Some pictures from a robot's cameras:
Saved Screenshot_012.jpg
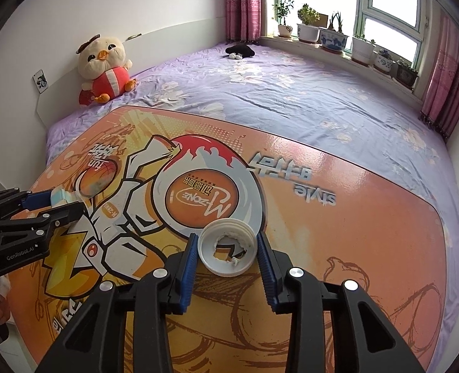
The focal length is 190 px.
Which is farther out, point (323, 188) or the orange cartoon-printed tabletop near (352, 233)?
Between point (323, 188) and the orange cartoon-printed tabletop near (352, 233), the object deeper in the scene is point (323, 188).
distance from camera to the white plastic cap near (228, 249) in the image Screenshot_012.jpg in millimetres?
The estimated depth of the white plastic cap near (228, 249) in the image Screenshot_012.jpg from the camera is 126 millimeters.
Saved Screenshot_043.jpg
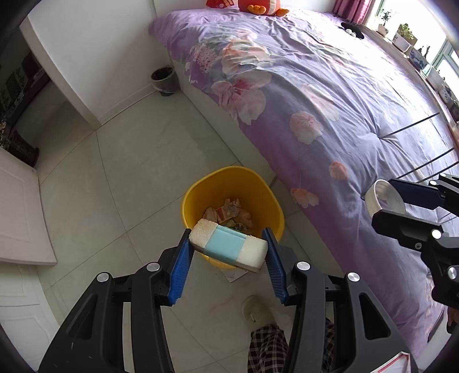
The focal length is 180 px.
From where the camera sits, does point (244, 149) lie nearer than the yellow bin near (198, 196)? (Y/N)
N
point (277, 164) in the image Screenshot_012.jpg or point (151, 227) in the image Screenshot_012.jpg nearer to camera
Checking point (277, 164) in the image Screenshot_012.jpg against point (151, 227) in the image Screenshot_012.jpg, the one with less depth is point (151, 227) in the image Screenshot_012.jpg.
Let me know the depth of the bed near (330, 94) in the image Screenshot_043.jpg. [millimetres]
The bed near (330, 94) in the image Screenshot_043.jpg has a depth from the camera of 390 millimeters.
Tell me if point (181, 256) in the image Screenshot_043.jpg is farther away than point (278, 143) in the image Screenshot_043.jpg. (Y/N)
N
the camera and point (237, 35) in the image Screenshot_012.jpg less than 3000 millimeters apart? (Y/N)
Y
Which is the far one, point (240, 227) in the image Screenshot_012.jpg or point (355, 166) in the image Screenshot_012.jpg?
When point (240, 227) in the image Screenshot_012.jpg and point (355, 166) in the image Screenshot_012.jpg are compared by camera distance, the farther is point (355, 166) in the image Screenshot_012.jpg.
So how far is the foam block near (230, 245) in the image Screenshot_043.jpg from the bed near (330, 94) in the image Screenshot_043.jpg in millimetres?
The direct distance between the foam block near (230, 245) in the image Screenshot_043.jpg and the bed near (330, 94) in the image Screenshot_043.jpg works out to 510 millimeters.
